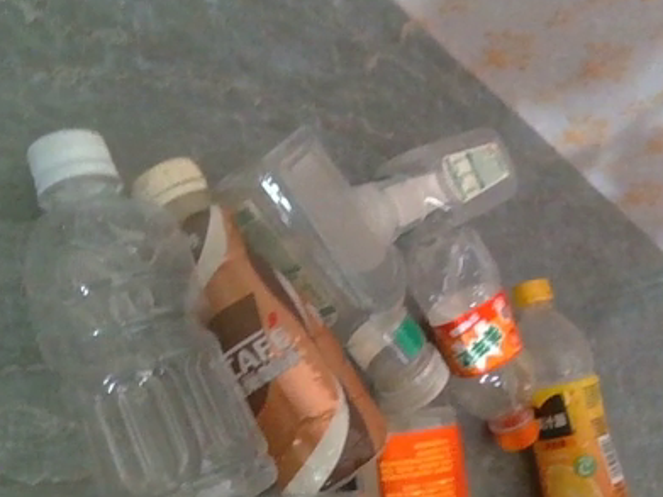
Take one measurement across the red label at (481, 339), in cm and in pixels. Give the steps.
Physical size ≈ 3.8 cm
Edge pixels: (468, 313), (495, 366)
Size in pixels = √((495 − 468)² + (366 − 313)²) = 59 px
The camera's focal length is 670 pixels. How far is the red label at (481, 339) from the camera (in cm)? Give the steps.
Distance from the camera = focal length × physical size / size in pixels = 670 × 3.8 / 59 = 43.2 cm
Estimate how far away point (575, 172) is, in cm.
74.7
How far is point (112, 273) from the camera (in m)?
0.241
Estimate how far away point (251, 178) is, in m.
0.316
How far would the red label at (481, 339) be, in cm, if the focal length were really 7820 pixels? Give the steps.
Distance from the camera = focal length × physical size / size in pixels = 7820 × 3.8 / 59 = 503.7 cm
